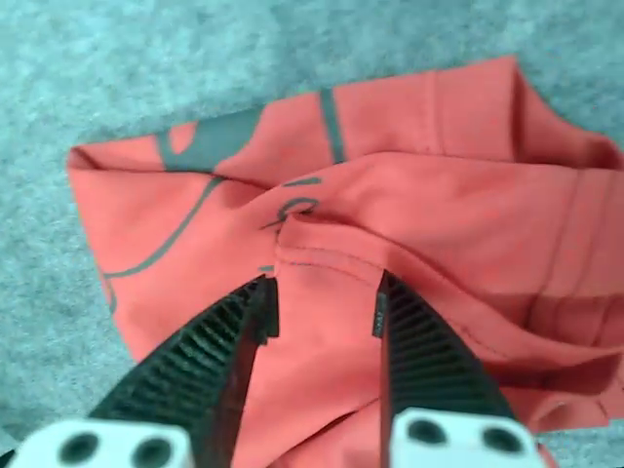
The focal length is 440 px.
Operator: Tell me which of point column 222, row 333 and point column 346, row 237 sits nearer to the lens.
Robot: point column 222, row 333
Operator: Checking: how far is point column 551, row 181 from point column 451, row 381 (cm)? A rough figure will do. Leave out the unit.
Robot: 6
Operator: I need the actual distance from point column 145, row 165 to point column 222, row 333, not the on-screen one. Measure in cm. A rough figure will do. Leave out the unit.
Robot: 6
